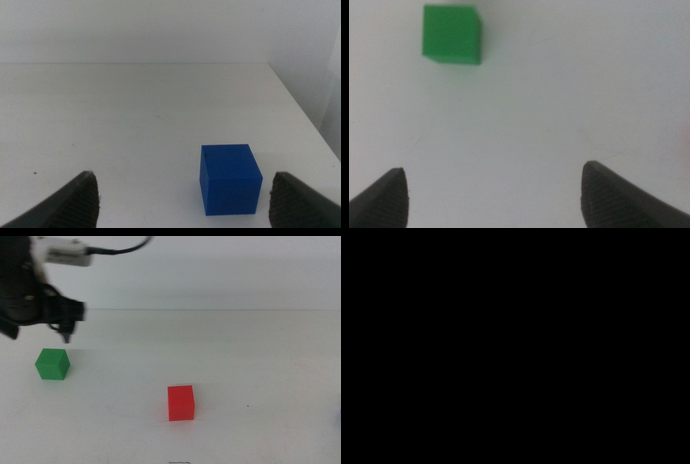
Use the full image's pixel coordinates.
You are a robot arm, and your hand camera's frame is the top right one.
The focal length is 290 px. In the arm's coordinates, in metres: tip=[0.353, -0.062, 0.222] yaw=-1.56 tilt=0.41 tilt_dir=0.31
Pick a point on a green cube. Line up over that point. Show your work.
Green cube: pixel (451, 34)
Where the gripper would land: (517, 142)
Gap right in the image ≈ -0.055 m
Gap up in the image ≈ 0.108 m
Image right, in the arm's axes = (cos(yaw), sin(yaw)) = (cos(-1.56), sin(-1.56)) = (0.011, -1.000)
Image up, in the arm's axes = (-sin(yaw), cos(yaw)) = (1.000, 0.011)
Move = gap right · image right + gap up · image up = -0.055 · (0.011, -1.000) + 0.108 · (1.000, 0.011) = (0.107, 0.056) m
Target = tip + move = (0.353, -0.062) + (0.107, 0.056) = (0.460, -0.006) m
Distance to move = √(0.107² + 0.056²) = 0.121 m
Lined up before the move (within 0.02 m)? 0.121 ≥ 0.02, so no
